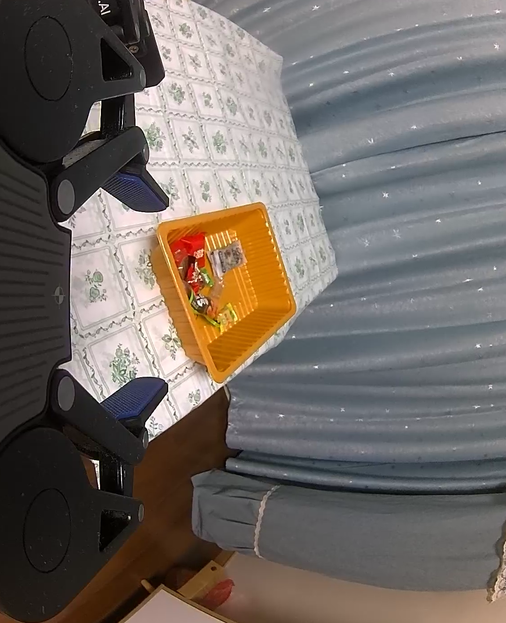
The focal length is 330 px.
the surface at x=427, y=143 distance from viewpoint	0.792 metres.
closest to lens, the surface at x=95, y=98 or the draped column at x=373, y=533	The surface at x=95, y=98.
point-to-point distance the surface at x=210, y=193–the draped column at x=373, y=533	1.166 metres.
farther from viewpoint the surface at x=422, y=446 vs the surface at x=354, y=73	The surface at x=422, y=446.
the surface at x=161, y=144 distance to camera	0.477 metres.
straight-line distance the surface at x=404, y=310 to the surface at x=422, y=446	0.545 metres.
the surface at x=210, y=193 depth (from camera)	0.565 metres.
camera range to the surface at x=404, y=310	1.051 metres.
